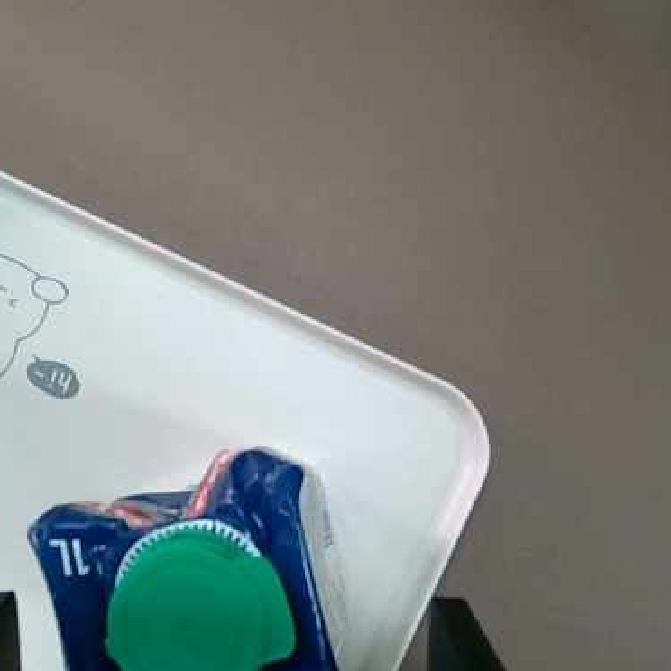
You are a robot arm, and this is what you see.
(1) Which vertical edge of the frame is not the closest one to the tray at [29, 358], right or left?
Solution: right
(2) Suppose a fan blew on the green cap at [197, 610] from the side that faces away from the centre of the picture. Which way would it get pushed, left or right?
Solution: right
